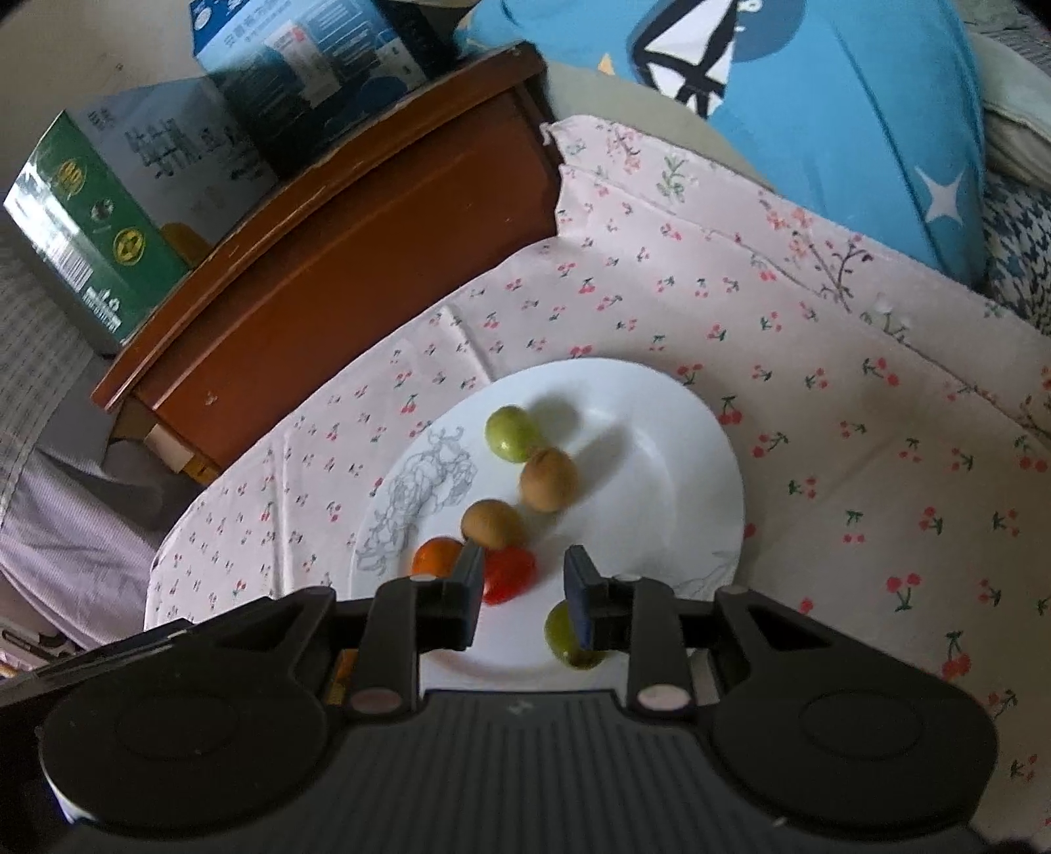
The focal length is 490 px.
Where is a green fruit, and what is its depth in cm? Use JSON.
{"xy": [512, 437], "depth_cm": 24.9}
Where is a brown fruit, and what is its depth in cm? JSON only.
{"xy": [549, 481], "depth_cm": 22.6}
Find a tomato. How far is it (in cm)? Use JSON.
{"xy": [509, 567], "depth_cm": 20.9}
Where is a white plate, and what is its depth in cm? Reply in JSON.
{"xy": [658, 508], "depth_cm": 20.9}
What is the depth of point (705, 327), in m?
0.264
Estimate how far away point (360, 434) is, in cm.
36.0
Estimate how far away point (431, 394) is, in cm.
34.7
